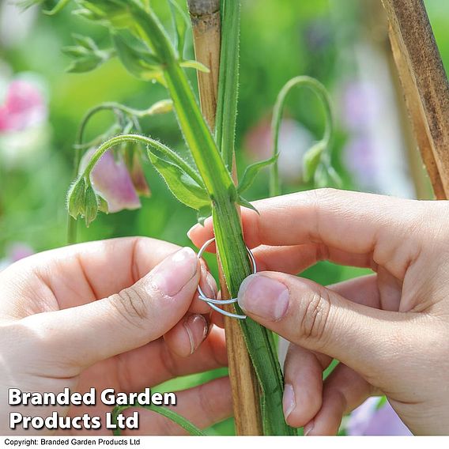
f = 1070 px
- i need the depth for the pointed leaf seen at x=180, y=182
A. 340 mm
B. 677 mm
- A
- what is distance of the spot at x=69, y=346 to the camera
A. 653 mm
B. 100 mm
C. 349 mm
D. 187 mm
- C
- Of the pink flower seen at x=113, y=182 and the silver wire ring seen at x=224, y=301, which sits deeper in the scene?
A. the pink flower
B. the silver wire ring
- A
